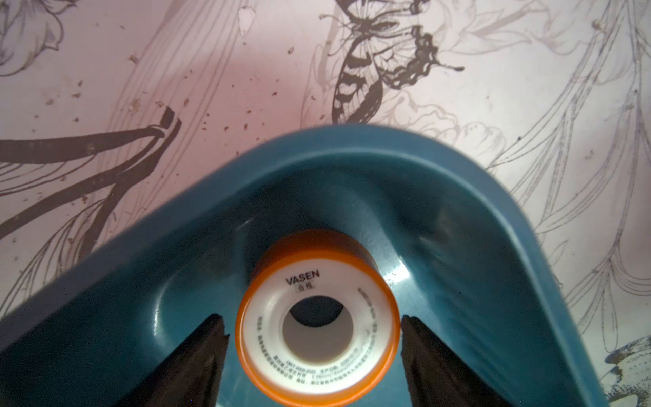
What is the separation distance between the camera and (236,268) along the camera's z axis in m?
0.112

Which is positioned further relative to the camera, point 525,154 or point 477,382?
point 525,154

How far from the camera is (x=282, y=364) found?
0.315 feet

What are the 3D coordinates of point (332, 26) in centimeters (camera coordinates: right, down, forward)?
(0.8, -7.0, 9.8)

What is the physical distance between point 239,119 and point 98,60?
6.2 centimetres

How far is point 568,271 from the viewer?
12.6 cm

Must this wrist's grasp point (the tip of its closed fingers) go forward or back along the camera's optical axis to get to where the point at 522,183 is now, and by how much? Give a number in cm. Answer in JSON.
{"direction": "forward", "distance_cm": 2.1}

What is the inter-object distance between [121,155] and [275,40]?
84 mm

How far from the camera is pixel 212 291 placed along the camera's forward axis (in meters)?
0.113

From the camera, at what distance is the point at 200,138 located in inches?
4.09

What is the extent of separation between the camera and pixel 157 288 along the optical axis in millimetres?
110

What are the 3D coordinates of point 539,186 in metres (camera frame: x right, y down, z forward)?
(0.115, -0.006, 0.116)

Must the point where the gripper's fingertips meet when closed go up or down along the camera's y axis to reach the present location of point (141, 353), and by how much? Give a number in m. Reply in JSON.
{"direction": "down", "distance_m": 0.021}

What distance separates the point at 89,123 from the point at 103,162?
1.6 cm

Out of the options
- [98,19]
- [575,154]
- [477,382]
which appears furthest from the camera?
[575,154]

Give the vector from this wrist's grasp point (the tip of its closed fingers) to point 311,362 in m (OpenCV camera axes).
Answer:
(-0.002, 0.014, 0.002)

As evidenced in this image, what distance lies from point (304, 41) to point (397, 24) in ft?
0.134

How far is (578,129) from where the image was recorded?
11.2 centimetres

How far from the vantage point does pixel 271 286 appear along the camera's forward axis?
88 millimetres

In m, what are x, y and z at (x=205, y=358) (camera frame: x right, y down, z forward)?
(-0.038, 0.052, 0.080)

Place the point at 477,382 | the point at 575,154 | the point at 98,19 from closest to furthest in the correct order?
the point at 477,382, the point at 98,19, the point at 575,154

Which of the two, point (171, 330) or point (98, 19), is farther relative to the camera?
point (171, 330)

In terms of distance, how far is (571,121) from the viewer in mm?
111

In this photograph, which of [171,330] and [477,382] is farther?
[171,330]

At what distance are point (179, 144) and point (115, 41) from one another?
4.5cm

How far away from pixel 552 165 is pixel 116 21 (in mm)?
209

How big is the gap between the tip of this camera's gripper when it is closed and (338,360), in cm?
1.6
